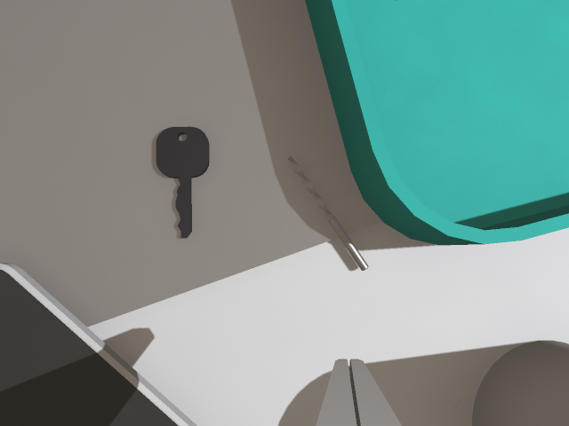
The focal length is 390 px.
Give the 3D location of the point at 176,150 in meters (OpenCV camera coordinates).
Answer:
(-0.048, -0.028, 0.175)

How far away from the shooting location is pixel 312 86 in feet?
0.60

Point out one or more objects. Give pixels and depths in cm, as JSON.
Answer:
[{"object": "key", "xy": [183, 166], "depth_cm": 17.4}]

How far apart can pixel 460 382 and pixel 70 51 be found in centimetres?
23.4

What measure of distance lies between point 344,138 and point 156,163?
0.282 feet

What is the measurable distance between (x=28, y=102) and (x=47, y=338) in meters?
0.10

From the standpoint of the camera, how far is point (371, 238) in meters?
0.18

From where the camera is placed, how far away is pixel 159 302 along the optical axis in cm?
17.4

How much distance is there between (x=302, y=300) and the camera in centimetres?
17.6

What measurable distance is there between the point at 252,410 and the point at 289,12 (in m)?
0.18

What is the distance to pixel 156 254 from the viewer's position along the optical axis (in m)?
0.17

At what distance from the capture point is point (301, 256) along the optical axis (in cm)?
17.8

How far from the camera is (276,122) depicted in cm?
18.1

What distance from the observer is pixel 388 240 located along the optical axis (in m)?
0.18

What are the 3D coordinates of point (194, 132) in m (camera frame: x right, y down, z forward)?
(-0.040, -0.036, 0.176)
